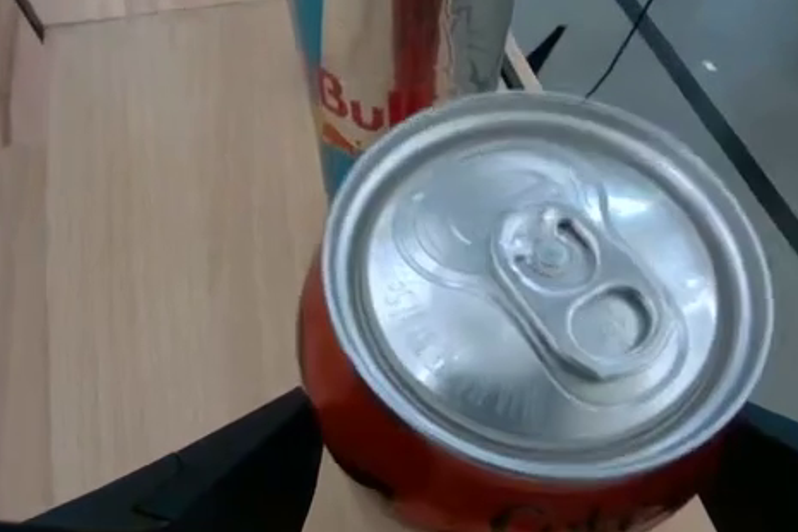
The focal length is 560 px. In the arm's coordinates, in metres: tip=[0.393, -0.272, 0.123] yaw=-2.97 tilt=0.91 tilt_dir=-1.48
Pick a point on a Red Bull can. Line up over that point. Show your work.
Red Bull can: pixel (404, 54)
Going straight down, the gripper lands at: (508, 403)
Error right in the image ≈ -0.025 m
Error up in the image ≈ 0.068 m
Image right, in the arm's axes = (cos(yaw), sin(yaw)) = (cos(-2.97), sin(-2.97)) = (-0.985, -0.171)
Image up, in the arm's axes = (-sin(yaw), cos(yaw)) = (0.171, -0.985)
Move = error right · image right + error up · image up = -0.025 · (-0.985, -0.171) + 0.068 · (0.171, -0.985) = (0.036, -0.063) m
Target = tip + move = (0.393, -0.272) + (0.036, -0.063) = (0.429, -0.335) m
Length of the move = √(0.036² + (-0.063)²) = 0.073 m
Lined up to begin with (within 0.02 m)? 0.073 ≥ 0.02, so no
